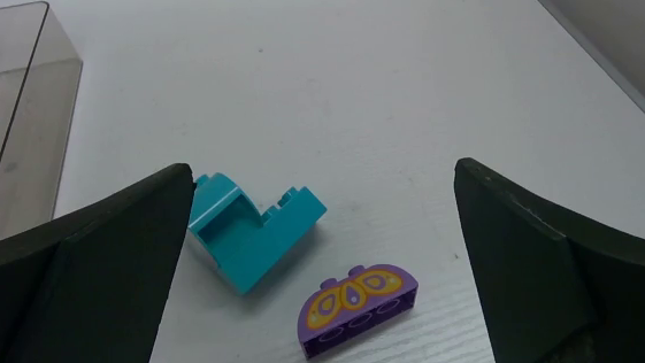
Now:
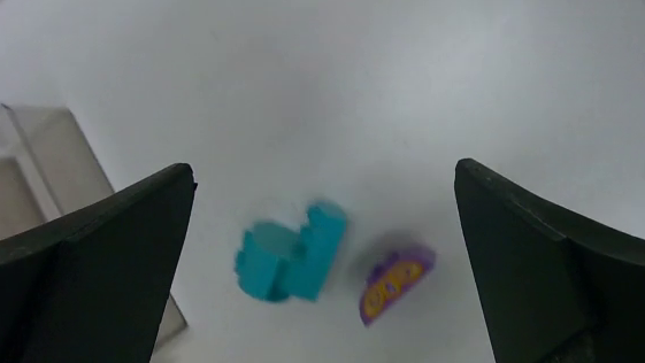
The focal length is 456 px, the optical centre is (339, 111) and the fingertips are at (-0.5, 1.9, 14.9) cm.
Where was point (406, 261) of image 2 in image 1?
[378, 270]
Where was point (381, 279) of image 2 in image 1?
[341, 284]
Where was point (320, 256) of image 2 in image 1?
[278, 233]
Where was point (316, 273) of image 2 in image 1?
[266, 254]
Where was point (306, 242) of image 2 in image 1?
[269, 214]
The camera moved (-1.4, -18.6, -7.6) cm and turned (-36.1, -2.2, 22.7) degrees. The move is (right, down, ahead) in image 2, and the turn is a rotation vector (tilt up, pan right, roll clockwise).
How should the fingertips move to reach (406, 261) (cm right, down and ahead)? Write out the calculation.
Match in image 1: (378, 270)
Lens distortion: small
Without the rotation = (378, 270) rotated by (36.1, 2.2, -22.7) degrees = (396, -51)
Shift in y = -51 - 261 = -312 px
Pixels from centre = -51 - 111 = -162 px
Depth = (focal length * move down - pixels from centre * move ahead) / shift = (456 * (-18.6) - (-162) * (-7.6)) / (-312) = (-8481.6 - 1231.2) / (-312) = -9712.8 / (-312) = 31.1 cm
Right of the camera = (x - centre x) * depth / focal length = (406 - 339) * 31.1 / 456 = 4.6 cm
Down from the camera = (y - centre y) * depth / focal length = (261 - 111) * 31.1 / 456 = 10.2 cm
Offset = (right, down, depth) - fingertips = (4.6, 10.2, 31.1) - (-0.5, 1.9, 14.9) = (5.1, 8.3, 16.2) cm
Between the fingers? no
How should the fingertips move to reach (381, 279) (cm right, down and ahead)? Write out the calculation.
Match in image 1: (341, 284)
Lens distortion: small
Without the rotation = (341, 284) rotated by (36.1, 2.2, -22.7) degrees = (366, -24)
Shift in y = -24 - 279 = -303 px
Pixels from centre = -24 - 111 = -135 px
Depth = (focal length * move down - pixels from centre * move ahead) / shift = (456 * (-18.6) - (-135) * (-7.6)) / (-303) = (-8481.6 - 1026) / (-303) = -9507.6 / (-303) = 31.4 cm
Right of the camera = (x - centre x) * depth / focal length = (381 - 339) * 31.4 / 456 = 2.9 cm
Down from the camera = (y - centre y) * depth / focal length = (279 - 111) * 31.4 / 456 = 11.6 cm
Offset = (right, down, depth) - fingertips = (2.9, 11.6, 31.4) - (-0.5, 1.9, 14.9) = (3.4, 9.7, 16.5) cm
Between the fingers? no
